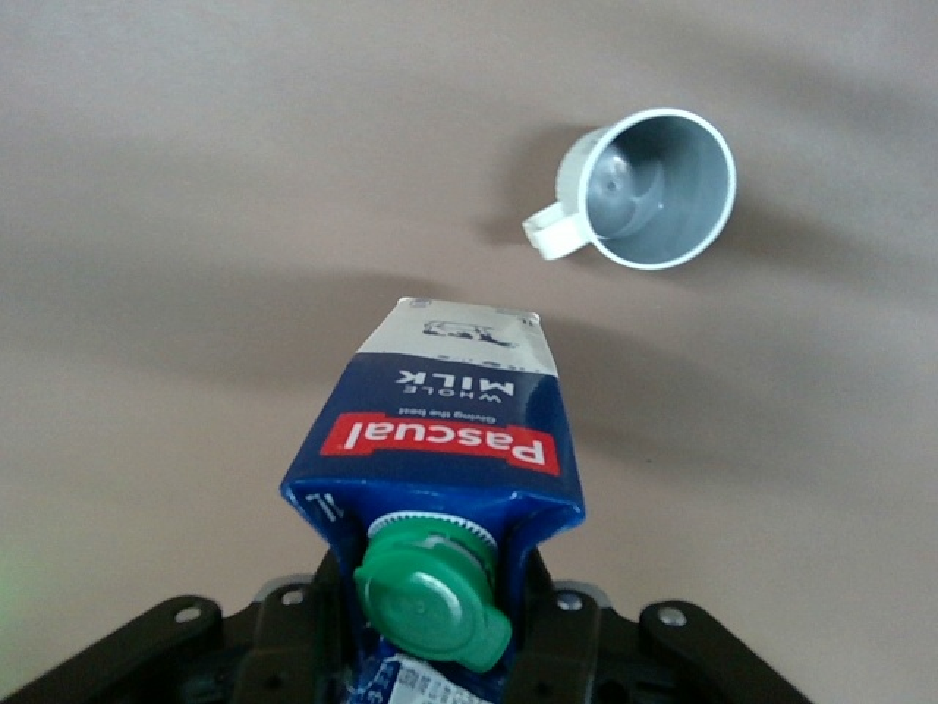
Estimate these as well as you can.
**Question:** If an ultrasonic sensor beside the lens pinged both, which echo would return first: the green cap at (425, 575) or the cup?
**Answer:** the green cap

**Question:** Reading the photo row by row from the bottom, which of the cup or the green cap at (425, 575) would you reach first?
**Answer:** the green cap

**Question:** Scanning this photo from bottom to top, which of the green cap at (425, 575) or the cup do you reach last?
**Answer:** the cup

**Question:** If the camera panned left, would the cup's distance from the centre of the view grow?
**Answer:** yes

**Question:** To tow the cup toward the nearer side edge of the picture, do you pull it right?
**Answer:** yes

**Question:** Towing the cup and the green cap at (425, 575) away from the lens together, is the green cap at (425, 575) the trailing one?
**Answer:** yes

